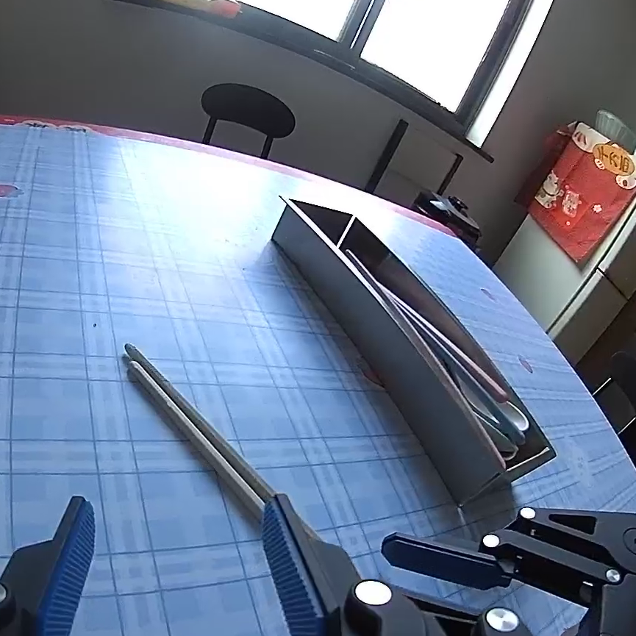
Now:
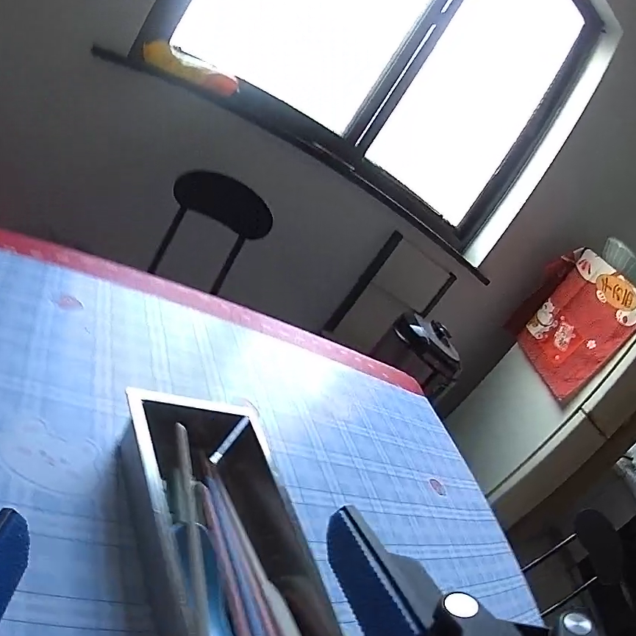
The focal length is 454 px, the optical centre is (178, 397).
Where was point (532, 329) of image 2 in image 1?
[541, 199]
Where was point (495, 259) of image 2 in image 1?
[495, 138]
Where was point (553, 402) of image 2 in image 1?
[571, 264]
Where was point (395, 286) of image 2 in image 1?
[410, 170]
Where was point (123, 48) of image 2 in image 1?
out of view
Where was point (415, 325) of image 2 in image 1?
[434, 200]
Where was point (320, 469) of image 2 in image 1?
hidden
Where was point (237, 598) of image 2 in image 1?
[394, 310]
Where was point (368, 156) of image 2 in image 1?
[364, 56]
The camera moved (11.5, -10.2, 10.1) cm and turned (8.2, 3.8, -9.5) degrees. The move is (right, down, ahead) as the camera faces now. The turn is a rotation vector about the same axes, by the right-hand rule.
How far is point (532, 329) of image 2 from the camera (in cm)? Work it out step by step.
In image 1: (541, 199)
Lens distortion: too large to triangulate
Estimated depth ≈ 140.4 cm
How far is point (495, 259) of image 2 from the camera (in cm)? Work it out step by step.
In image 1: (495, 138)
Lens distortion: too large to triangulate
Estimated depth ≈ 137.3 cm
